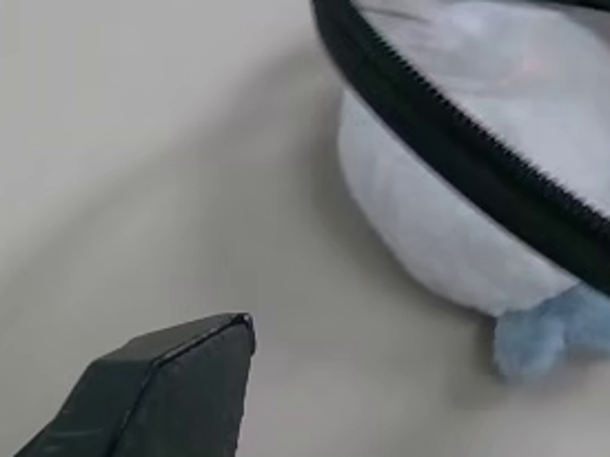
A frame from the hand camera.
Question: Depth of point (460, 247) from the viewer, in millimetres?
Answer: 178 mm

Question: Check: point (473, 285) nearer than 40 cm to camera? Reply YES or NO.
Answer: YES

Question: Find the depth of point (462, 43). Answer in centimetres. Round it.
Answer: 19 cm

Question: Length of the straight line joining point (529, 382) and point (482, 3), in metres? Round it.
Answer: 0.09 m

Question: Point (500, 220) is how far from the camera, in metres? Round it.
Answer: 0.11 m

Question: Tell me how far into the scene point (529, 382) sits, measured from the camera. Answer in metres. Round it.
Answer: 0.19 m

